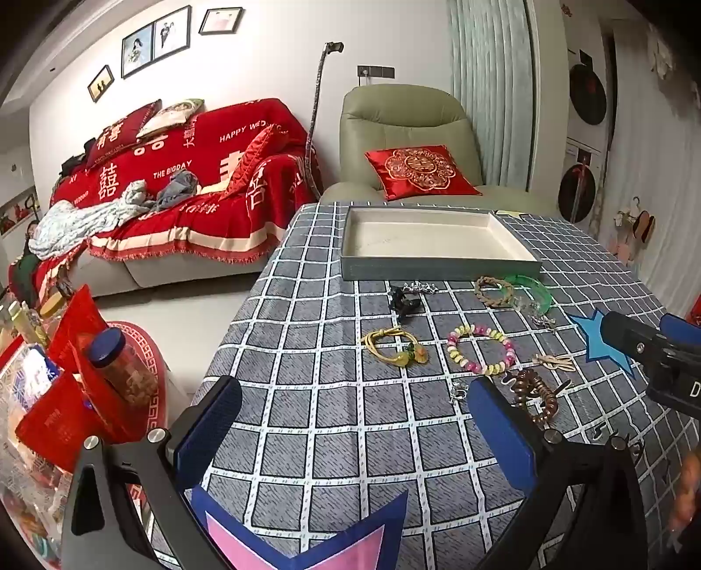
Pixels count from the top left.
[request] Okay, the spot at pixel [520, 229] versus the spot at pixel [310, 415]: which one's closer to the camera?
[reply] The closer one is the spot at pixel [310, 415].
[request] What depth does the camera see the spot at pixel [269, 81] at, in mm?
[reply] Looks like 1307 millimeters.
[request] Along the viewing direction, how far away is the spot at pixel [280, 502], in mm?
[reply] Approximately 142 millimeters.
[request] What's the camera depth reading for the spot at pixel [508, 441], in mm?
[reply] 68 millimeters.
